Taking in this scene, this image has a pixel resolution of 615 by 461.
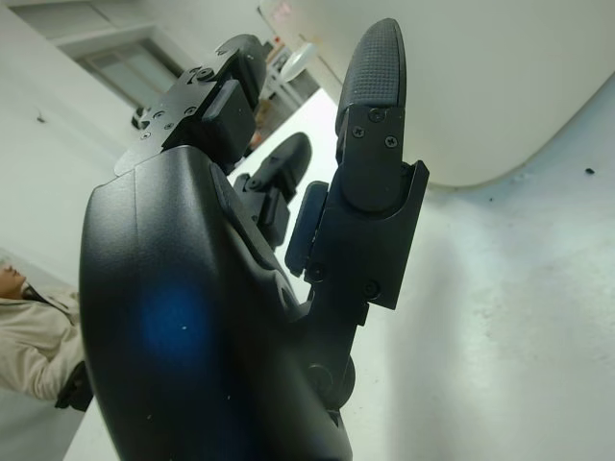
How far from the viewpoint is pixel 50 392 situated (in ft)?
2.514
